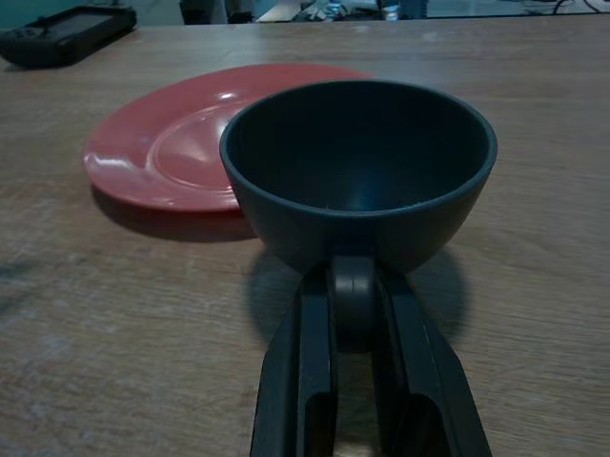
**Question:** Of the spot at (x=115, y=220) and the spot at (x=452, y=406), which one is farther from the camera?
**Answer:** the spot at (x=115, y=220)

**Question:** Find which of the spot at (x=221, y=383) and the spot at (x=259, y=301) lies farther from the camera.
**Answer:** the spot at (x=259, y=301)

**Question:** Is the spot at (x=432, y=397) nearer to the camera than the spot at (x=539, y=307), or the other way round?
**Answer:** the spot at (x=432, y=397)

**Question:** If you measured straight from the spot at (x=316, y=397) to the spot at (x=259, y=301) with a ruler, what would you get? (in millimetres) A rough figure will do.
**Answer:** 102 millimetres

**Question:** Compute the norm of the vector from the spot at (x=115, y=220) to the spot at (x=432, y=397). (in millimetres) A rough figure will do.
**Answer:** 203 millimetres

**Question:** Please tell me the depth of the spot at (x=316, y=397) as seen from the camera. (in millimetres) A rough figure will do.
**Answer:** 64 millimetres

**Question:** Roughly how far is the spot at (x=452, y=406) from the spot at (x=221, y=383) in the actual scene? (in millimetres) A rough figure will do.
**Answer:** 95 millimetres

